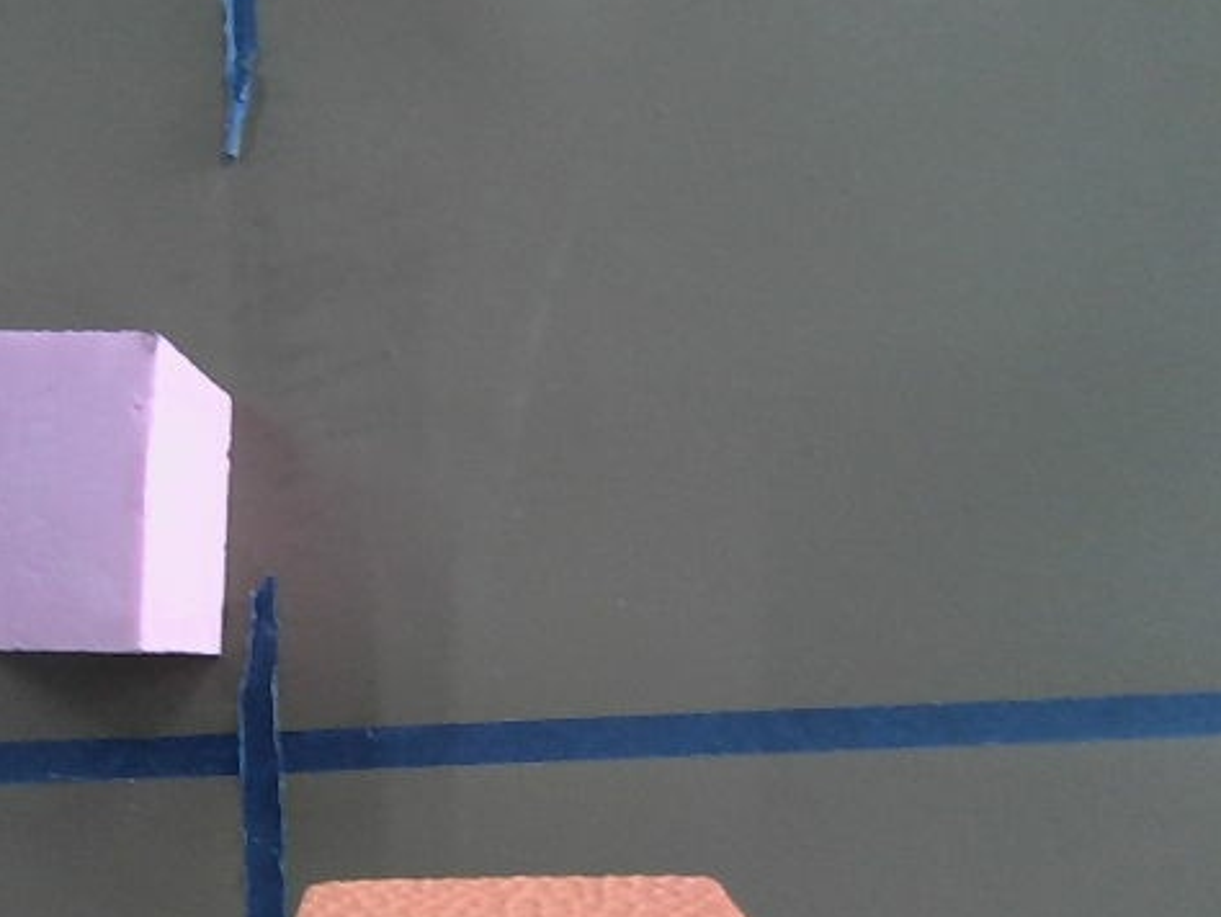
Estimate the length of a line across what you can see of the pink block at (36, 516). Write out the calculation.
True size ≈ 6.2 cm
Edges: (33, 647), (42, 333)
Size in the image = √((42 − 33)² + (647 − 333)²) = 314 px
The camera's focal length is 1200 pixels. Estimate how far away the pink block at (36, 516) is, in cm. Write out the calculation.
Distance from the camera = focal length × true size / size in the image = 1200 × 6.2 / 314 = 23.7 cm
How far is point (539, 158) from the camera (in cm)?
29.6
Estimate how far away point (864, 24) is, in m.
0.296
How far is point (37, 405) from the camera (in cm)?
23.4
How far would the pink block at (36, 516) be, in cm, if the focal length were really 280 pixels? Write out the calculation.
Distance from the camera = focal length × true size / size in the image = 280 × 6.2 / 314 = 5.5 cm
